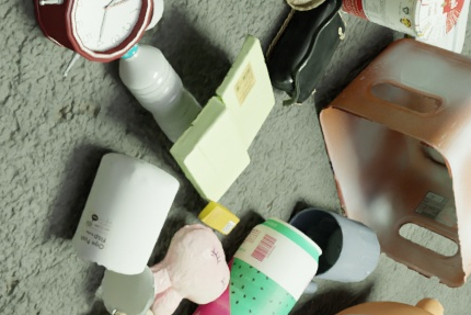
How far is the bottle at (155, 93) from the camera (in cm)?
93.4
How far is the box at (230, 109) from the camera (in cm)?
99.2
